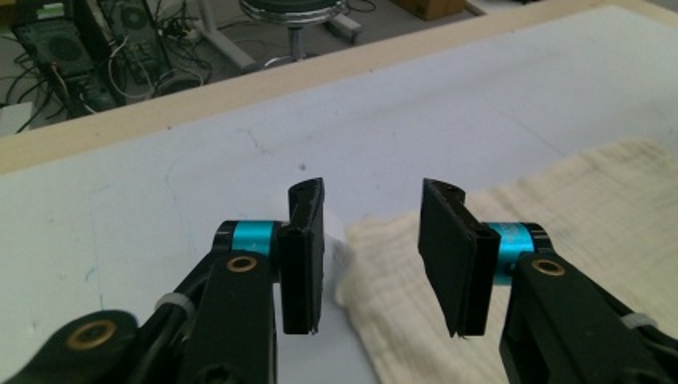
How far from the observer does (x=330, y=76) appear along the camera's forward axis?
13.86 inches

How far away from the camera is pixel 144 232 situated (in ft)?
0.738

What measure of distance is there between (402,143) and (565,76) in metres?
0.219

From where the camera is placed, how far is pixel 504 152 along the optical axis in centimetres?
28.2

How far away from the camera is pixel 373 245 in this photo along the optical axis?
0.731ft

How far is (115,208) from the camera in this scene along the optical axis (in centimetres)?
23.7

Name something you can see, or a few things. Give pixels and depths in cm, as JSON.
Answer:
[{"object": "cloth", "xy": [576, 216], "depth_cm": 24.1}]

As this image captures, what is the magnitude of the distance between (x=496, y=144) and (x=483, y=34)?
0.206 meters

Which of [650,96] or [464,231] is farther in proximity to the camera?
[650,96]

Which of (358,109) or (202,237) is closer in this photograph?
(202,237)

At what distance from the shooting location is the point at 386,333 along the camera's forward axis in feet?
0.613

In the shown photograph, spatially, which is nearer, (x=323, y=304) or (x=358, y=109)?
(x=323, y=304)

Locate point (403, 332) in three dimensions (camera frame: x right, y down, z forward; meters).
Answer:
(0.035, 0.076, 0.188)

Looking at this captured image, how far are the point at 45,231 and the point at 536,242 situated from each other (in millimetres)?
278

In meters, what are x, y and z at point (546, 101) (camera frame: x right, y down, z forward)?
(0.198, -0.087, 0.331)

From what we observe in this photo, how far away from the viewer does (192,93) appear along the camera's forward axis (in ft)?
1.089

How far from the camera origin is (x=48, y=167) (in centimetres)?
26.0

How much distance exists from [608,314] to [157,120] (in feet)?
1.077
